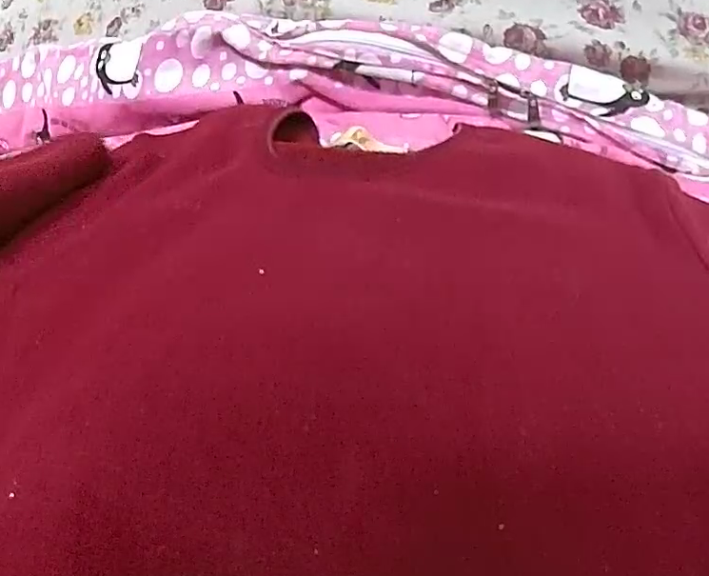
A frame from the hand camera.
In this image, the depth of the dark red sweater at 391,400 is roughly 13.9 cm.
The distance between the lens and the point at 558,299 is 16.6 cm.
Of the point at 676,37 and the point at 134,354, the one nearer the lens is the point at 134,354.
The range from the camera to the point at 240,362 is 15.7 cm.
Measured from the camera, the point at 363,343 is 15.8 cm away.
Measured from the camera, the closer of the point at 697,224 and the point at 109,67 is the point at 697,224.
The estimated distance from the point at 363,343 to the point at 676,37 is 30.5 cm.
